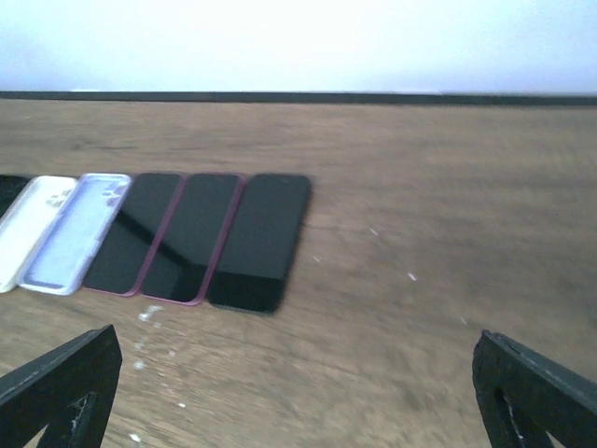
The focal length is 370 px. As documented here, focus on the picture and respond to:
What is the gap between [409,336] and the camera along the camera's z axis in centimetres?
28.0

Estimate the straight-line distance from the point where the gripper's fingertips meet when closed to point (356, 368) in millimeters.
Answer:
202

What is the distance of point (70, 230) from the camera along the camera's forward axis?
1.365 ft

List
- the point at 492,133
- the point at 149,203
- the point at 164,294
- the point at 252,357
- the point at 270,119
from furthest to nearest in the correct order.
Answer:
the point at 270,119
the point at 149,203
the point at 492,133
the point at 164,294
the point at 252,357

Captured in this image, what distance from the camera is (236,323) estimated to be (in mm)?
317

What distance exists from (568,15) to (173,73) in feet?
1.53

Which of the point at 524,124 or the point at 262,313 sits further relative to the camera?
the point at 524,124

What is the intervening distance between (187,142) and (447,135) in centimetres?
30.4

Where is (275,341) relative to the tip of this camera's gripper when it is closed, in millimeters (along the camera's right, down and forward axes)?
(-19, 63, 206)

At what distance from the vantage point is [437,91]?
1.416ft

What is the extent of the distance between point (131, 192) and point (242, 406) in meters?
0.27

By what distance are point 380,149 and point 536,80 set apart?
0.616 ft

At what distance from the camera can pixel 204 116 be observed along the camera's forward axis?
478 millimetres

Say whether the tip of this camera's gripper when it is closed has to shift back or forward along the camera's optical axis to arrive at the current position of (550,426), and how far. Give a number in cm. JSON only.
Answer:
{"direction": "back", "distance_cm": 2.8}

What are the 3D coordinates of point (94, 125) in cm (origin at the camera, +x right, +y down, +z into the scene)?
(-29.3, -14.2, 52.3)

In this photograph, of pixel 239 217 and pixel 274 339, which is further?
pixel 239 217

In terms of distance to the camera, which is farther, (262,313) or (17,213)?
(17,213)

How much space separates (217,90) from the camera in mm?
526

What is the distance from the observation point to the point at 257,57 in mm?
457

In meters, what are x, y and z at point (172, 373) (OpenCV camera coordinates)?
(-0.105, 0.127, 0.306)

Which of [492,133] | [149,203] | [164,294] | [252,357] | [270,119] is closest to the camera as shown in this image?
[252,357]

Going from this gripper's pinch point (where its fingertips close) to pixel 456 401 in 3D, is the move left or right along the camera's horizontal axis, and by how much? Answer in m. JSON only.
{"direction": "right", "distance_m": 0.110}

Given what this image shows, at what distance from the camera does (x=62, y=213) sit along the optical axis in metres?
0.43

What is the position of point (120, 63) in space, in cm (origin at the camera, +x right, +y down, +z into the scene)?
(-25.8, -23.5, 53.0)

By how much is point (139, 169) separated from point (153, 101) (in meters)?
0.13

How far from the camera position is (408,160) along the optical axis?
14.51 inches

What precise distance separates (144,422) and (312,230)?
21.5 centimetres
